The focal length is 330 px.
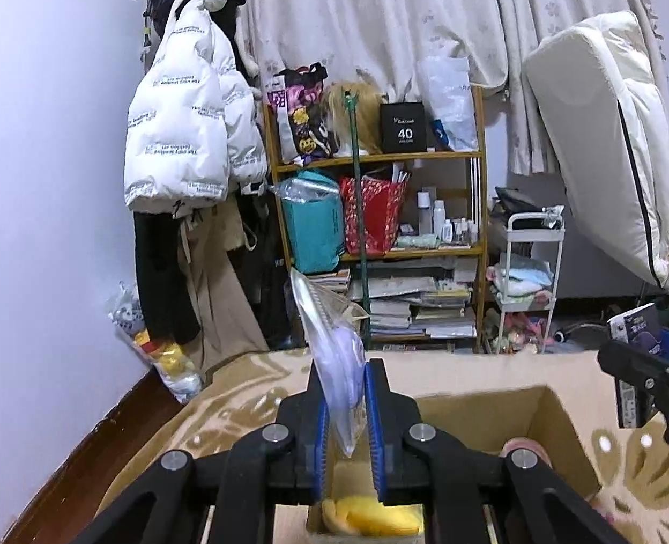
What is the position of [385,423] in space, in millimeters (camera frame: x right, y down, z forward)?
(13, 39, 78)

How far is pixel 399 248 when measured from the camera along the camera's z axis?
1.117 metres

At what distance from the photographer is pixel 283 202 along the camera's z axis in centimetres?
105.1

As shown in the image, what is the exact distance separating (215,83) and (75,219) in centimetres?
63.5

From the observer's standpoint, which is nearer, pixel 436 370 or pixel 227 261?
pixel 436 370

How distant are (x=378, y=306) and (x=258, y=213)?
0.574 m

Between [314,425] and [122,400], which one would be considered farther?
[122,400]

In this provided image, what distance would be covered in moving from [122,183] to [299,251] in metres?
0.741

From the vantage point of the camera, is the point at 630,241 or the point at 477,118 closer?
the point at 630,241

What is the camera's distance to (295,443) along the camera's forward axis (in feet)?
0.238

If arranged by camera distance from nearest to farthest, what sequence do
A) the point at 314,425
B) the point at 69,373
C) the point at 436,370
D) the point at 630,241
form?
the point at 314,425, the point at 436,370, the point at 630,241, the point at 69,373

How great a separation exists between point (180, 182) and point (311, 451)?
0.777m

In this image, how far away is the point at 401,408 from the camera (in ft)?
0.280

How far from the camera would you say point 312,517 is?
0.202m

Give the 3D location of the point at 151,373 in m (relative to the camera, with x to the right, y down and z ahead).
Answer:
(-0.759, 0.408, 1.169)

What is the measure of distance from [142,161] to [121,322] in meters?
0.571

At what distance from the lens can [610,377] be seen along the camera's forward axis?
0.394 meters

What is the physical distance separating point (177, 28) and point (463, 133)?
96.5cm

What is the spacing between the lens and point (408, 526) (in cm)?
21.3

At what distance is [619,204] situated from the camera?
2.019 feet

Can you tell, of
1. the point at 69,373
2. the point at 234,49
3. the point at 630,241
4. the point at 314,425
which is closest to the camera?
the point at 314,425

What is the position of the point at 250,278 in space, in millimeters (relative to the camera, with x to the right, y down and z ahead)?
(-312, 21, 1197)

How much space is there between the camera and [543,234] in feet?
2.706
